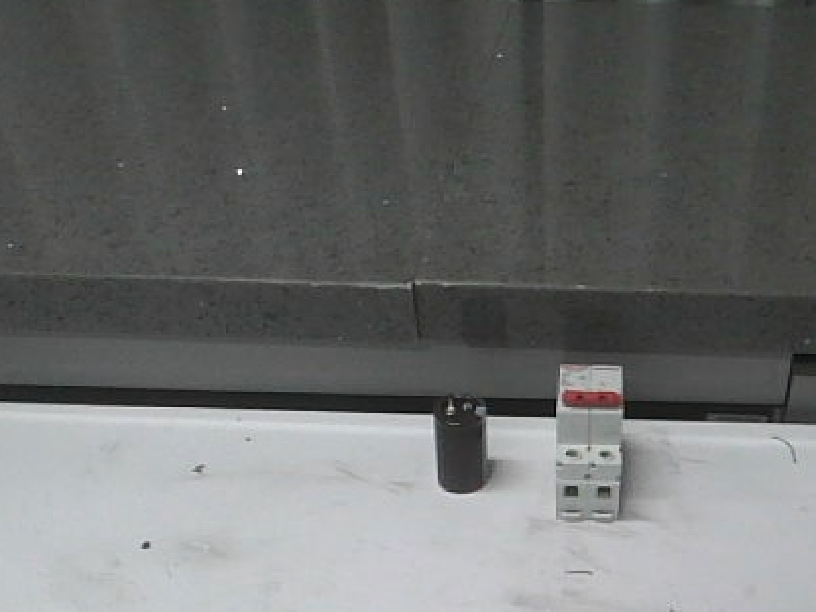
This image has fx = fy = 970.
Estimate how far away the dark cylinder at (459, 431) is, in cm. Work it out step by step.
Physical size ≈ 5.7 cm
Endpoints: (459, 396), (459, 492)
Size in the image = 492 - 396 = 96 px
Depth = focal length · physical size / size in the image = 970 · 5.7 / 96 = 57.6 cm
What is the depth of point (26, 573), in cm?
50.7
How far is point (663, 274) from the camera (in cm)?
56.6
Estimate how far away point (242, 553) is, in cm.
51.9
